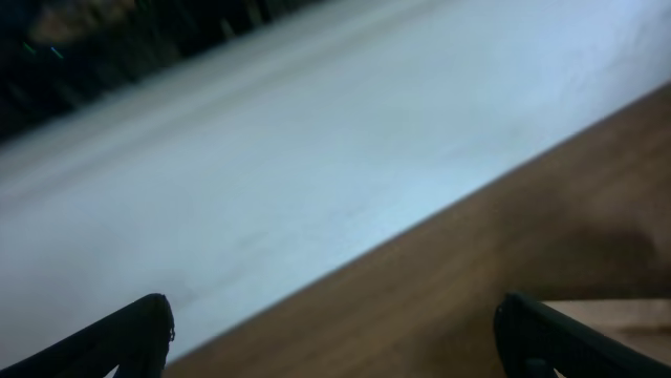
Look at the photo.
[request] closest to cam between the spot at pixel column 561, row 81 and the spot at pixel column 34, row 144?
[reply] the spot at pixel column 34, row 144
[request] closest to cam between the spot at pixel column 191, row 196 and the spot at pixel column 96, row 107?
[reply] the spot at pixel column 96, row 107
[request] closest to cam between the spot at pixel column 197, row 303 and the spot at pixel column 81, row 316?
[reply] the spot at pixel column 81, row 316
